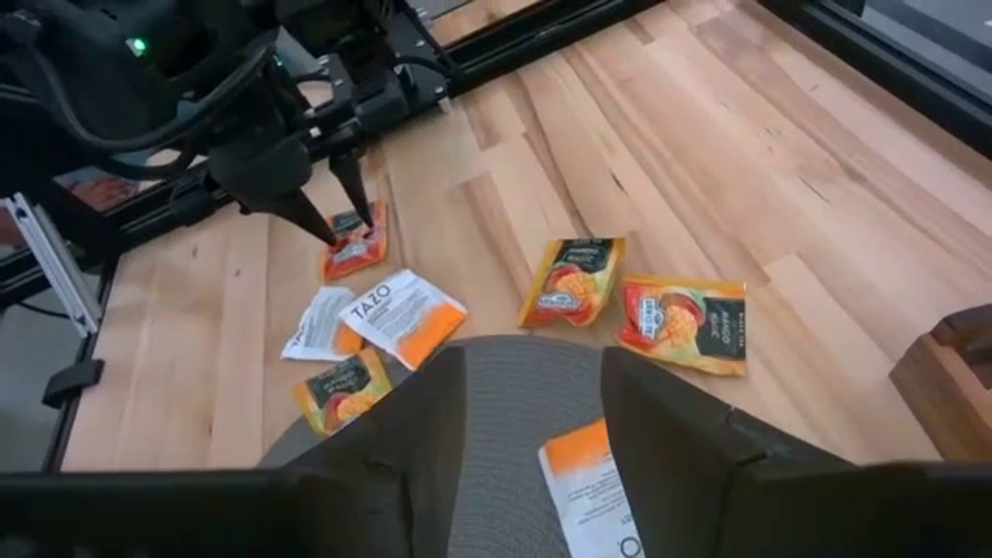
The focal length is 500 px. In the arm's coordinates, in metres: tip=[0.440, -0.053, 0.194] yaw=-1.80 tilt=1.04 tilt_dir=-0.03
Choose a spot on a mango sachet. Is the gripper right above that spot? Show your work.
Mango sachet: at (577, 273)
Going straight down, the gripper lands at: (634, 538)
Offset right in the picture ≈ -0.011 m
Offset up in the picture ≈ 0.166 m
Picture right, in the arm's axes = (cos(yaw), sin(yaw)) = (cos(-1.80), sin(-1.80)) = (-0.227, -0.974)
Picture up, in the arm's axes = (-sin(yaw), cos(yaw)) = (0.974, -0.227)
Move = offset right × picture right + offset up × picture up = -0.011 × (-0.227, -0.974) + 0.166 × (0.974, -0.227) = (0.164, -0.027) m
Goal = tip + move = (0.440, -0.053) + (0.164, -0.027) = (0.604, -0.080) m
Length of the move = √(0.164² + (-0.027)²) = 0.166 m
Lined up (within 0.02 m)? 0.166 ≥ 0.02, so no
